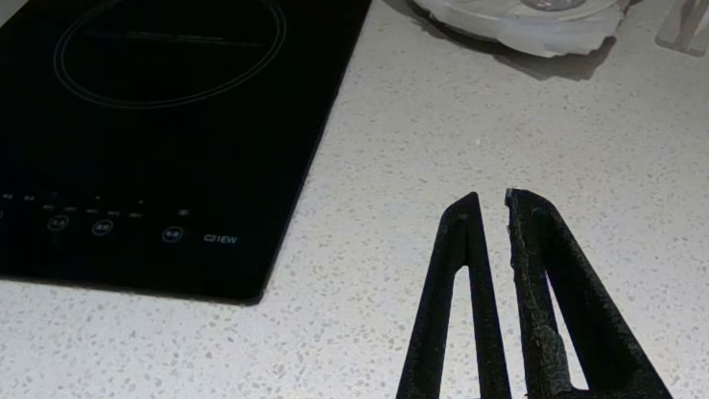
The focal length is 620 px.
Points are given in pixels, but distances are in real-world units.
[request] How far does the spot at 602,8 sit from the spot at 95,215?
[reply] Approximately 405 mm.
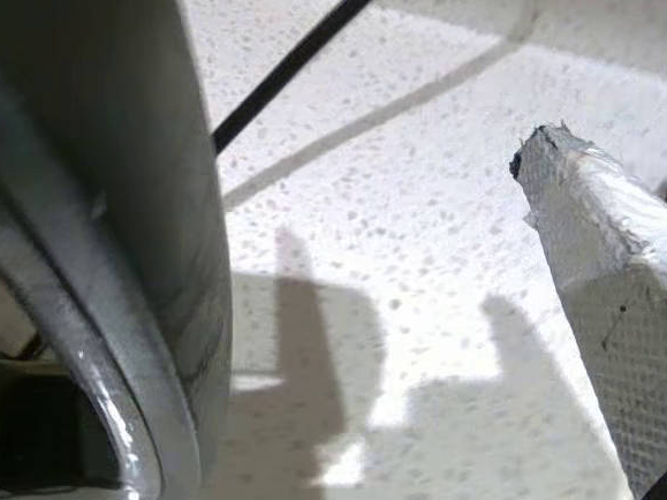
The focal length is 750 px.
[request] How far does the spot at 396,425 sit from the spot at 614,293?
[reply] Approximately 186 mm.
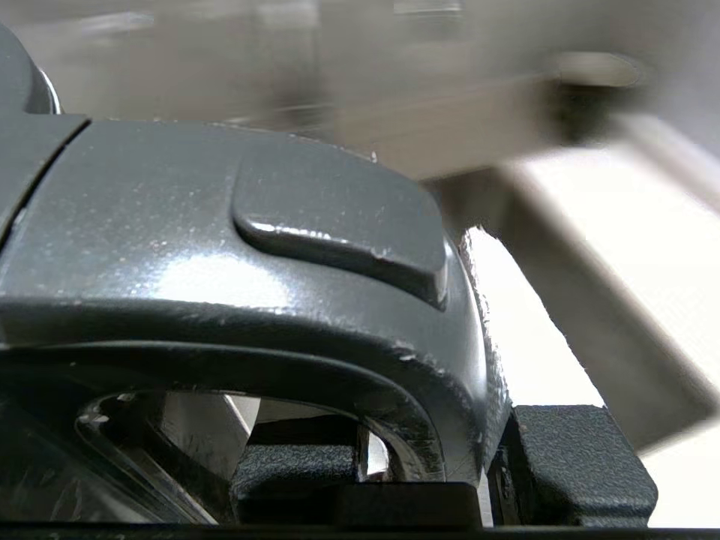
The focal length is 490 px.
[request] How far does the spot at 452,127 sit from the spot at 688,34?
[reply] Approximately 280 mm.
